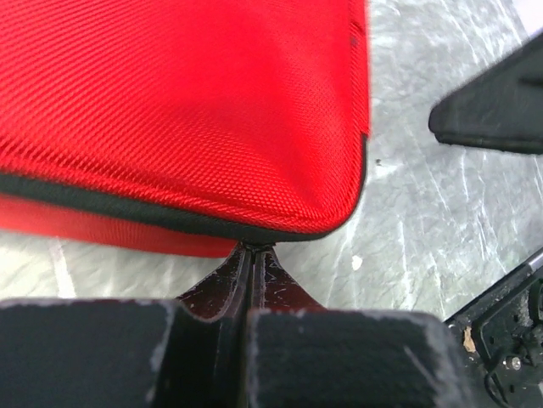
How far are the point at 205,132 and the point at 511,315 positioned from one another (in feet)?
1.026

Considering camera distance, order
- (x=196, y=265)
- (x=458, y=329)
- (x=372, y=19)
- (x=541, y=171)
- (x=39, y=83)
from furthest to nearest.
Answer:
(x=541, y=171) > (x=372, y=19) > (x=458, y=329) > (x=196, y=265) > (x=39, y=83)

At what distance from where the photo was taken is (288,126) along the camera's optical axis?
0.400ft

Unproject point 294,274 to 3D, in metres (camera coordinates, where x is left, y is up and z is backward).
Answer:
(-0.016, -0.044, -0.216)

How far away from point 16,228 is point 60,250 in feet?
0.072

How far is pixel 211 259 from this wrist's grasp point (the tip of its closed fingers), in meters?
0.056

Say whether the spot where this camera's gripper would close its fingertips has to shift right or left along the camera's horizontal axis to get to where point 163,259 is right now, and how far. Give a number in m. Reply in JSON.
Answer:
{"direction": "left", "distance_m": 0.053}

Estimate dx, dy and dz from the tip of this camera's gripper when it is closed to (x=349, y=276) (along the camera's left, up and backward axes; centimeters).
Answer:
(-6.2, -3.2, -8.4)

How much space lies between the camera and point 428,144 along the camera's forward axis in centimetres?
30.6

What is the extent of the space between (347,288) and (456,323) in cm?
11.0

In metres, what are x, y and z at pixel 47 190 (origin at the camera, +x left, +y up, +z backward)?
(0.058, 0.004, -0.086)

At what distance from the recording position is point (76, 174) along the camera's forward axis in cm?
8.6

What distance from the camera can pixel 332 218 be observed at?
11.7 cm

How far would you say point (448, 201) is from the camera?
299 millimetres

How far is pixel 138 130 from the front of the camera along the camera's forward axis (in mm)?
95

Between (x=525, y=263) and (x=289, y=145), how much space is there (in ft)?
1.082

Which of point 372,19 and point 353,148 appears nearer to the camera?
point 353,148

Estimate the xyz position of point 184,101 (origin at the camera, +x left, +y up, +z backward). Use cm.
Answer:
(2.7, 3.3, -10.4)

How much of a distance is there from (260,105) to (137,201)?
0.179 ft

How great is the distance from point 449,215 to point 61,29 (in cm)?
30.3

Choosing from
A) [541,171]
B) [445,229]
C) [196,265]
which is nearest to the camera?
[196,265]

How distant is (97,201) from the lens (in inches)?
3.53

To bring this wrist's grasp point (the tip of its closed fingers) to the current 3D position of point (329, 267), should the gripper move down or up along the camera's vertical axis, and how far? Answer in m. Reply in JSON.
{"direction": "down", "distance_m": 0.024}

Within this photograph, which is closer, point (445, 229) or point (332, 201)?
point (332, 201)

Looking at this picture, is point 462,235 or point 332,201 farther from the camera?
point 462,235

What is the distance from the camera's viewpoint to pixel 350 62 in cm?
14.1

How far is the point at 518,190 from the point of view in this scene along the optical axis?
1.155 feet
